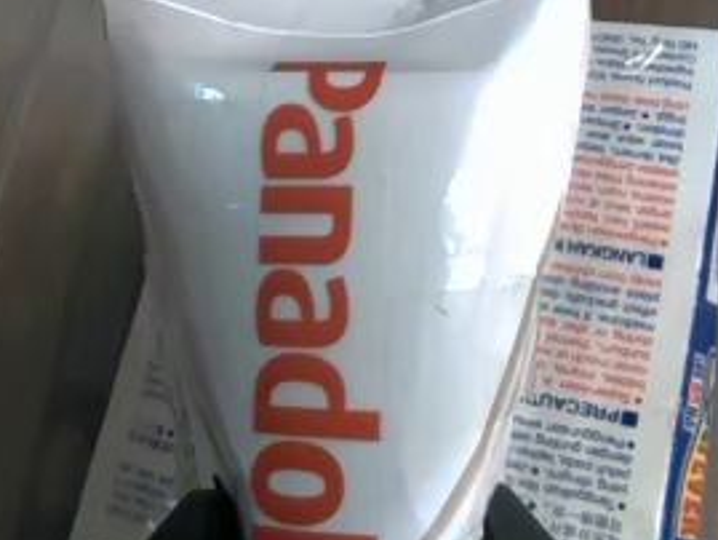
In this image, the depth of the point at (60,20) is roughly 0.234 m.
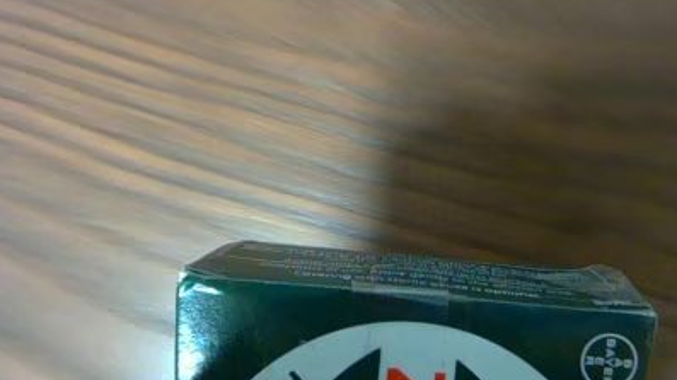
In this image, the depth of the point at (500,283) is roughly 0.076 m.
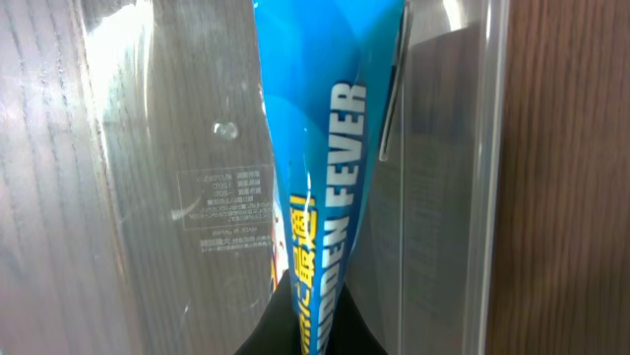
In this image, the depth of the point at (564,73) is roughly 0.167 m.
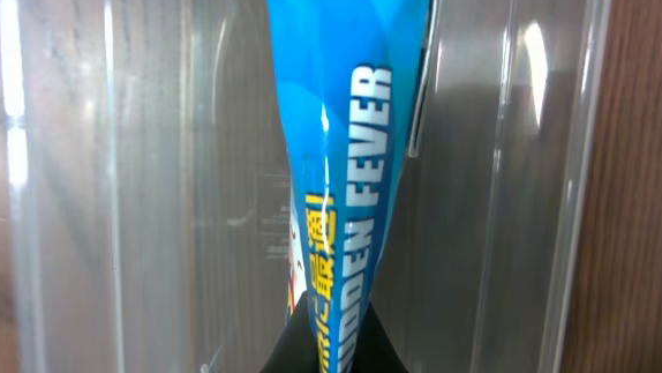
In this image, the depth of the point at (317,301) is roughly 0.058 m.
